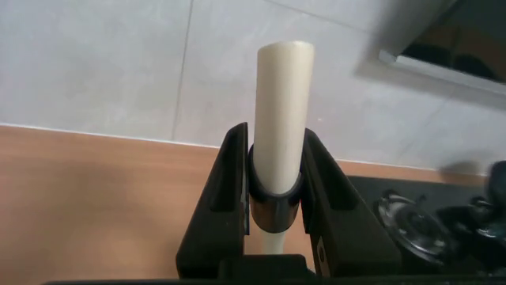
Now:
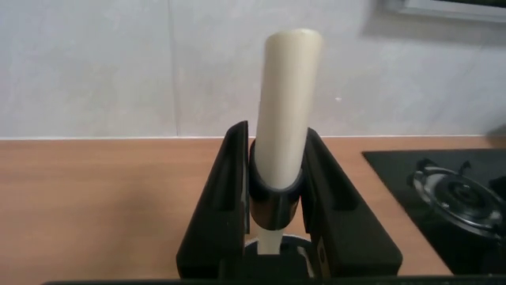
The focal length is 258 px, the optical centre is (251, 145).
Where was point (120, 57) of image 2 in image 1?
[130, 60]
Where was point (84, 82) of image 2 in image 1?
[88, 78]
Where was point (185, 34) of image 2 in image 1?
[197, 50]
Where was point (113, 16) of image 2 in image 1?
[132, 23]
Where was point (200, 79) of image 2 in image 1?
[203, 91]
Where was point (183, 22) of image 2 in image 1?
[198, 39]
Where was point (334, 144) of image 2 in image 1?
hidden
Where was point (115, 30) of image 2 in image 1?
[131, 36]
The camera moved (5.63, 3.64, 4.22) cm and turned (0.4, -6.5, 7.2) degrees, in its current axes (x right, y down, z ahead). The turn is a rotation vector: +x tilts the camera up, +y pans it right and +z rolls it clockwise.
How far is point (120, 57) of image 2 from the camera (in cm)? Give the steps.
Match in image 1: (130, 60)
Lens distortion: small
Corrected for the turn = (130, 60) rotated by (-0.4, 6.5, -7.2) degrees = (155, 79)
Parallax in x = 155 - 120 = 35 px
Pixels from centre = 155 - 251 = -96 px
Depth = (focal length × move right - pixels from centre × move ahead) / parallax = (258 × 5.63 - (-96) × 4.22) / 35 = (1452.54 - (-405.12)) / 35 = 1857.66 / 35 = 53.1 cm
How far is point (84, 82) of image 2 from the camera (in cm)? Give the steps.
Match in image 1: (88, 78)
Lens distortion: small
Corrected for the turn = (88, 78) rotated by (-0.4, 6.5, -7.2) degrees = (120, 102)
Parallax in x = 120 - 84 = 36 px
Pixels from centre = 120 - 251 = -131 px
Depth = (focal length × move right - pixels from centre × move ahead) / parallax = (258 × 5.63 - (-131) × 4.22) / 36 = (1452.54 - (-552.82)) / 36 = 2005.36 / 36 = 55.7 cm
